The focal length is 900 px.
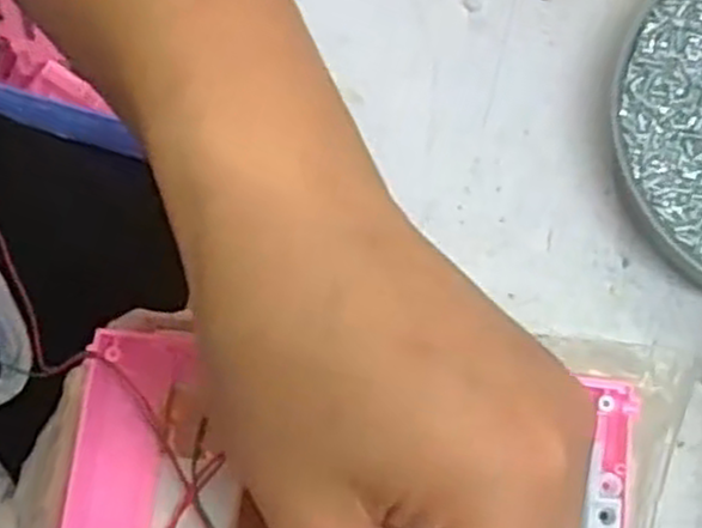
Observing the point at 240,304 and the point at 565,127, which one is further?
the point at 565,127

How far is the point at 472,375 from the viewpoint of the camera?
0.174 meters

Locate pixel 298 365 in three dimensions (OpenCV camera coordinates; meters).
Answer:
(-0.010, 0.020, 0.173)

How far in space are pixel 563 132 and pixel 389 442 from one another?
19.5cm

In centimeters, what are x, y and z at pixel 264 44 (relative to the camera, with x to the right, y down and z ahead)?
(-2.0, -5.1, 21.9)

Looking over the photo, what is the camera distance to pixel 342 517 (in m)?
0.180

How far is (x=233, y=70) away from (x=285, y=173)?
2.9 cm

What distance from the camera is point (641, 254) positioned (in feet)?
1.028

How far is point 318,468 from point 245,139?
0.237ft

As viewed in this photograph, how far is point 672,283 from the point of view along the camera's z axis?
0.311 metres

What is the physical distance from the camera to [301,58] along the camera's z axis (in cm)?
22.4

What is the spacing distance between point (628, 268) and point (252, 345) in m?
0.180

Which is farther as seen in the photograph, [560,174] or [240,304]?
[560,174]

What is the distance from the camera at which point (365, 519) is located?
18.2 cm

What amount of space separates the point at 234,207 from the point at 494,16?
0.192 metres

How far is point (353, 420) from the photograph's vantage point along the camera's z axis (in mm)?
169

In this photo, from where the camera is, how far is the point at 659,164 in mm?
306

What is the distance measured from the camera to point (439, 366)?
173 millimetres

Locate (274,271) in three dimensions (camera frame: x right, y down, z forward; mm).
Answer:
(-15, 2, 182)
